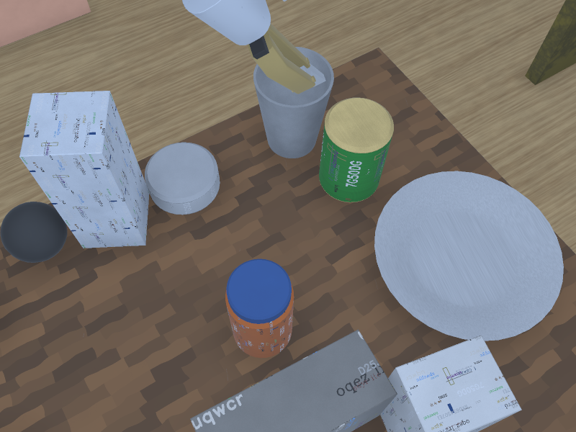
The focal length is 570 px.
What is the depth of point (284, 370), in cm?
48.4
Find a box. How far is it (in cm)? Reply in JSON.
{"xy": [87, 167], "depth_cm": 51.1}
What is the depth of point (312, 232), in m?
0.664
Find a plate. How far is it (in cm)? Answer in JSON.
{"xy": [469, 255], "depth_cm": 64.7}
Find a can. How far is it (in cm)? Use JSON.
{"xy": [182, 178], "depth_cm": 65.7}
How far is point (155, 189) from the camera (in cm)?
64.9
